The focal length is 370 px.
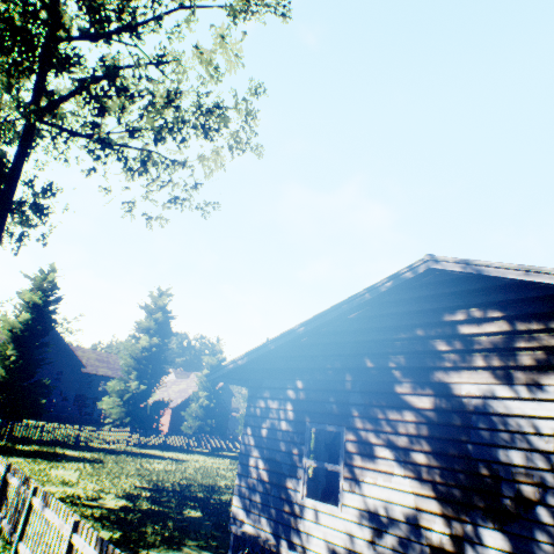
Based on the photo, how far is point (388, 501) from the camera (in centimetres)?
646

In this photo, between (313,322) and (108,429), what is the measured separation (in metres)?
25.2

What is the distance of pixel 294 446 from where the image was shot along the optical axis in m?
8.20

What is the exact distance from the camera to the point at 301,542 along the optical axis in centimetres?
728

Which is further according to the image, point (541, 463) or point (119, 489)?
point (119, 489)

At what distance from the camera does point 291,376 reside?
8.99 meters

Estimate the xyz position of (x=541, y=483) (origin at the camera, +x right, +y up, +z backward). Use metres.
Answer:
(3.74, -2.93, -5.18)

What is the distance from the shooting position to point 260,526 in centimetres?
807

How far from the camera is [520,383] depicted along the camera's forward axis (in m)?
5.78

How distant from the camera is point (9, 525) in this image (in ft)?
25.9

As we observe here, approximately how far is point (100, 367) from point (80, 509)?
5721 cm

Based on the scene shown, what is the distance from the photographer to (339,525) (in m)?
6.90

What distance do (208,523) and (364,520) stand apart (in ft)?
23.7

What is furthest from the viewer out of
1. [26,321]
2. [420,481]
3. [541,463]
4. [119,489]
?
[26,321]

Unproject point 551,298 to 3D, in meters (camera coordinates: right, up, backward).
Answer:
(4.34, -0.36, -5.92)

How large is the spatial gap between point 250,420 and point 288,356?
6.32ft

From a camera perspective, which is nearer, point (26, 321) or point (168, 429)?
point (26, 321)

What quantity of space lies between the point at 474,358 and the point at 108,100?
15640 millimetres

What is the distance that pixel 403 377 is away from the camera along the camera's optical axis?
23.2 feet

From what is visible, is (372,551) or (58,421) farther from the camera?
(58,421)

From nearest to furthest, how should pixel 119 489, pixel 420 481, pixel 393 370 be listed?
1. pixel 420 481
2. pixel 393 370
3. pixel 119 489

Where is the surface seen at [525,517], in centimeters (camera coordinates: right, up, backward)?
(351, -341, -516)

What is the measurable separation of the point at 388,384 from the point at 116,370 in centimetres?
6602
